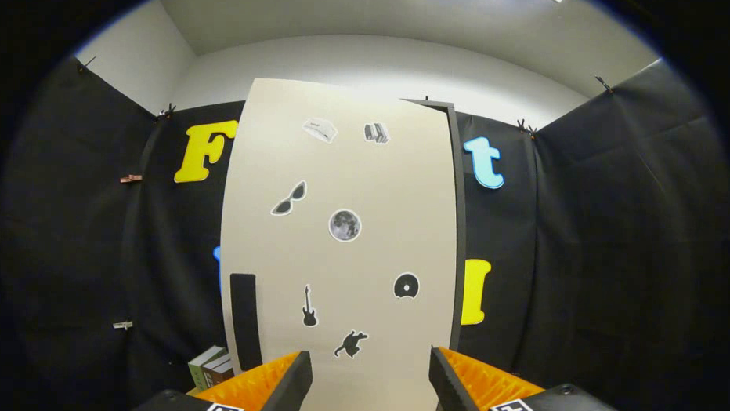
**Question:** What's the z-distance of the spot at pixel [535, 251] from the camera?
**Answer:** 41in

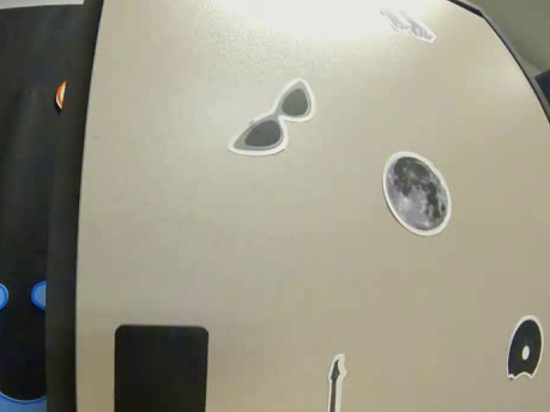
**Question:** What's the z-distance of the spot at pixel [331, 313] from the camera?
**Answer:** 7in

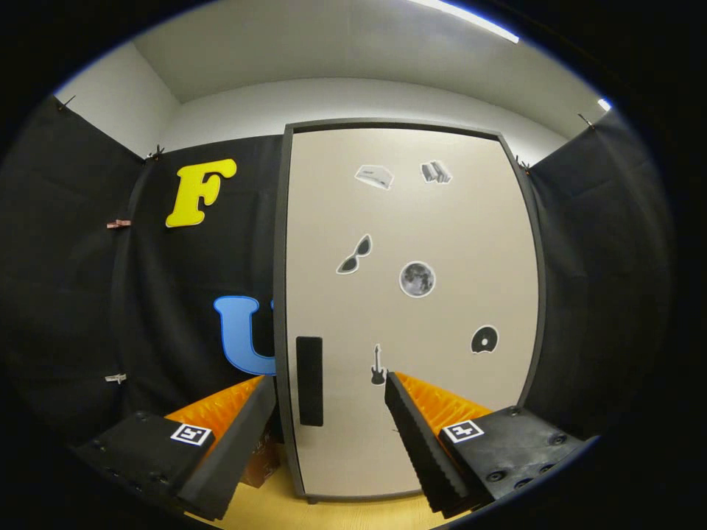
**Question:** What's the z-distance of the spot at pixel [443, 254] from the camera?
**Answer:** 11in

